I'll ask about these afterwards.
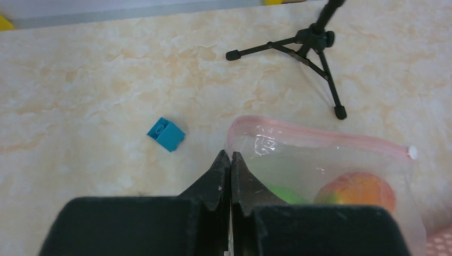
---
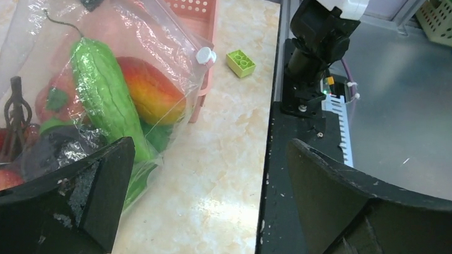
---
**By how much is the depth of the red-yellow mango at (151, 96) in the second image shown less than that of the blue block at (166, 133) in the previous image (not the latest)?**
4.2 centimeters.

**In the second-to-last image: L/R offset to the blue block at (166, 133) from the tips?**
8.1 centimeters to the left.

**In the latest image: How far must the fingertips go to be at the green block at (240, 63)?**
34.4 centimeters.

